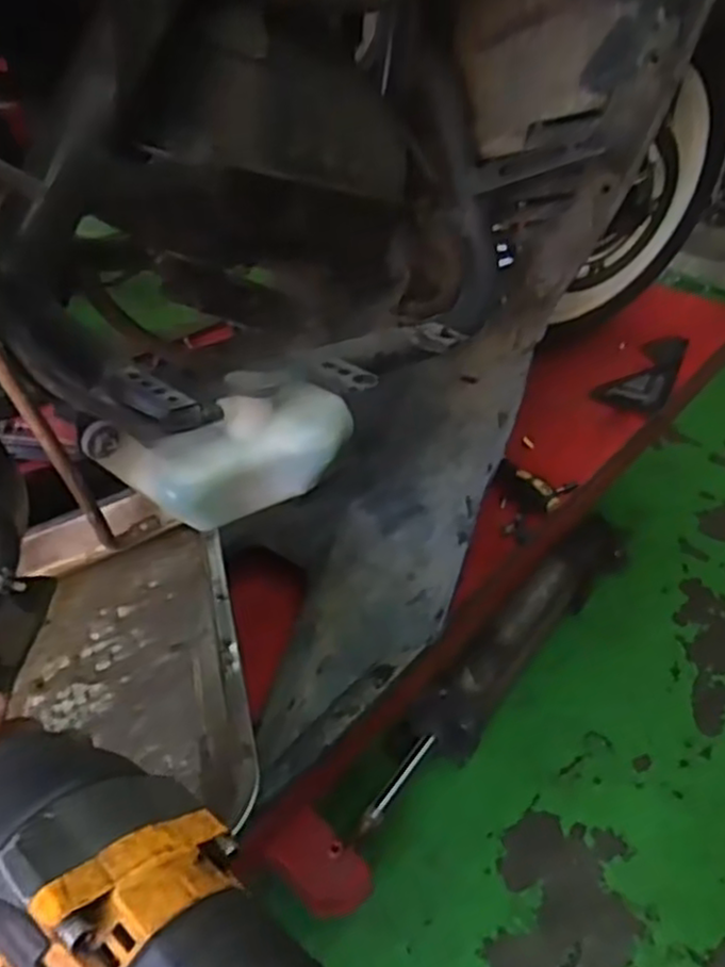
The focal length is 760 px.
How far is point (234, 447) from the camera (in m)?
0.411
